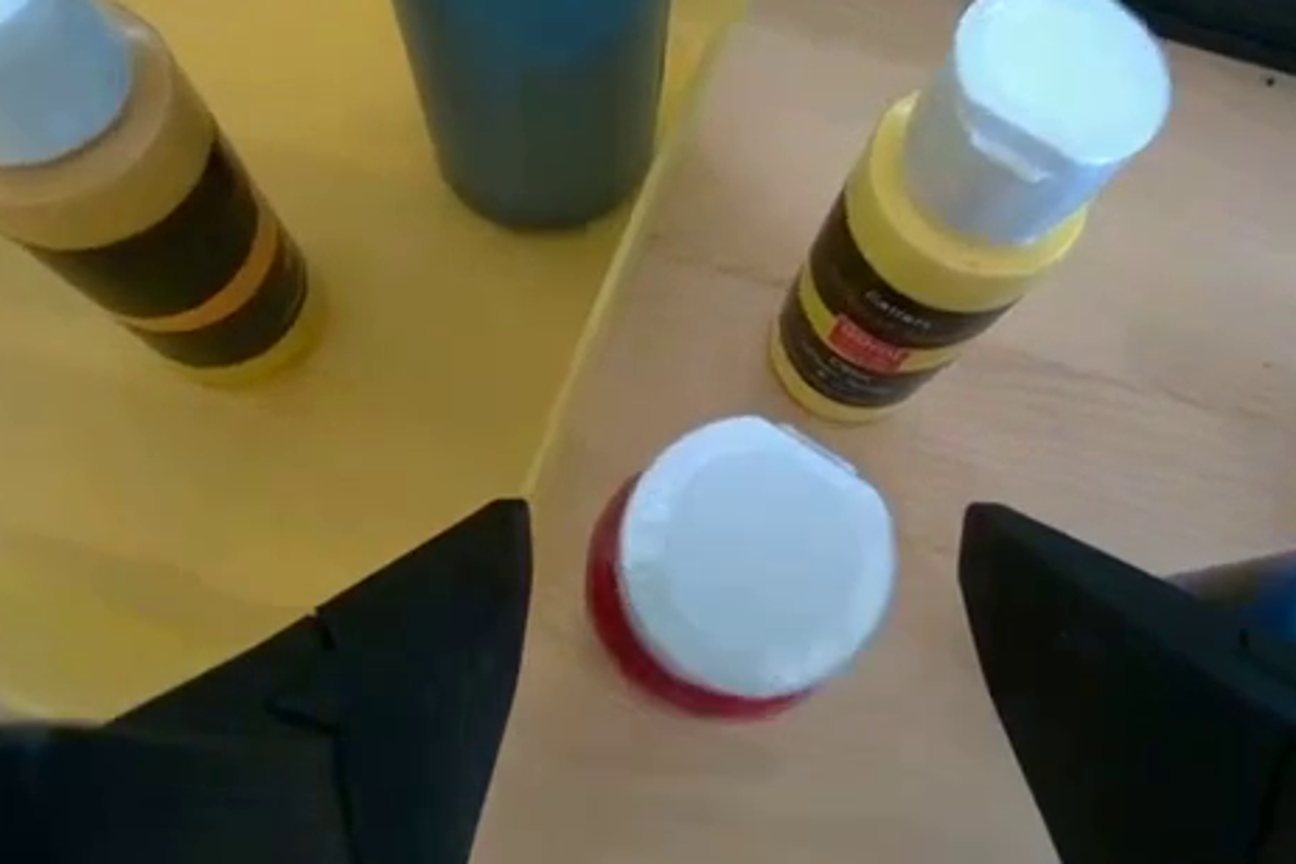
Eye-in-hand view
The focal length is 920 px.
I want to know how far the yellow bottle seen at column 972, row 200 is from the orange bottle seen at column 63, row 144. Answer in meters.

approx. 0.114 meters

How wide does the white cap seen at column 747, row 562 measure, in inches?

approx. 1.0 inches

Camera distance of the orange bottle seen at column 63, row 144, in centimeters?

approx. 11.1 centimeters

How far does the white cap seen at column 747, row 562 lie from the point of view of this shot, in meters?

approx. 0.087 meters

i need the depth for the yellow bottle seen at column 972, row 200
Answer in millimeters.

approx. 117 millimeters

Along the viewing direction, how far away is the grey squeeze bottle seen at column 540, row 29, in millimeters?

approx. 140 millimeters

